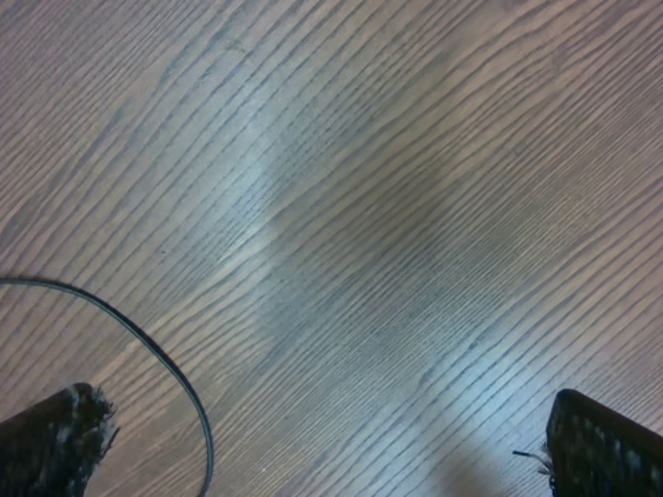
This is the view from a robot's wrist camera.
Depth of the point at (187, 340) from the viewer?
328 mm
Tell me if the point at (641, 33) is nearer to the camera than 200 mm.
no
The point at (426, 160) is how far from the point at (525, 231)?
88 mm
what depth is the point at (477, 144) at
307 mm
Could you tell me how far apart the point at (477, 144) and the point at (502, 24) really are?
79 mm
